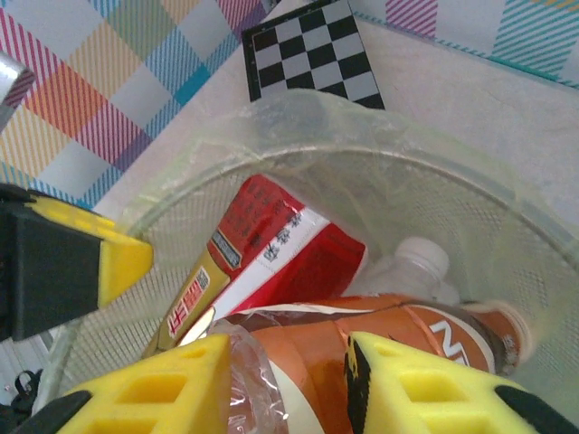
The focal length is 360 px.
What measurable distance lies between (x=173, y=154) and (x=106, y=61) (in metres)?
0.17

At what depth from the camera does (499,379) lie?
66 mm

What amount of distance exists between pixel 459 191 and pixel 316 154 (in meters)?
0.07

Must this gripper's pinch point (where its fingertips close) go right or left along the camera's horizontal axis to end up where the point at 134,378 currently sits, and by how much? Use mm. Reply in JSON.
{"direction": "left", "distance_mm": 31}

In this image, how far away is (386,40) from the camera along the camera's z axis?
21.67 inches

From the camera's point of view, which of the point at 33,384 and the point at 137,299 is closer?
the point at 137,299

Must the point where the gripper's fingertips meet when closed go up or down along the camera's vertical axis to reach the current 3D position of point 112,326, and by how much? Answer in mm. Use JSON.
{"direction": "down", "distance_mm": 27}

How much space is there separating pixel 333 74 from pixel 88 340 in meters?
0.45

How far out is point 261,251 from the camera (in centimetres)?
15.4

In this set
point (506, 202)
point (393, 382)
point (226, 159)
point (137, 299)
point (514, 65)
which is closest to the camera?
point (393, 382)

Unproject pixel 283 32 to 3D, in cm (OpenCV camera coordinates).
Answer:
(-0.3, -29.9, 56.7)

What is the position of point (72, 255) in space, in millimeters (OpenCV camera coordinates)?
(-96, 17, 160)

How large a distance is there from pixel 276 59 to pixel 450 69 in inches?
10.01

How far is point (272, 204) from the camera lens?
0.525ft

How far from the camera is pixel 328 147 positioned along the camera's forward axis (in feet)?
0.58

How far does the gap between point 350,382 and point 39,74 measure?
0.61m

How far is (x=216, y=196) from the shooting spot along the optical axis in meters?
0.20

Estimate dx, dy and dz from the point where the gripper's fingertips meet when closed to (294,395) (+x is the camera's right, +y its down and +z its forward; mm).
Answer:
(1, 13, 3)

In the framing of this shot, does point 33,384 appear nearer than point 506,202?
No

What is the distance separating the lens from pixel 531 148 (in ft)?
1.38

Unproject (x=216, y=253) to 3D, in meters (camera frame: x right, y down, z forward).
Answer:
(-0.033, 0.017, 0.172)

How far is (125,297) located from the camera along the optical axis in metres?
0.20

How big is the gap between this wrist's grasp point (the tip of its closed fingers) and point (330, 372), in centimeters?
1.8

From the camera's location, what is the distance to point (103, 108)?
596mm

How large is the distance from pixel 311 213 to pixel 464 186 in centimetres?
6.5

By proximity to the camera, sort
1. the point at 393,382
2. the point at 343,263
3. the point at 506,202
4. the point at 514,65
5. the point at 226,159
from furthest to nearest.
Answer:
1. the point at 514,65
2. the point at 226,159
3. the point at 343,263
4. the point at 506,202
5. the point at 393,382
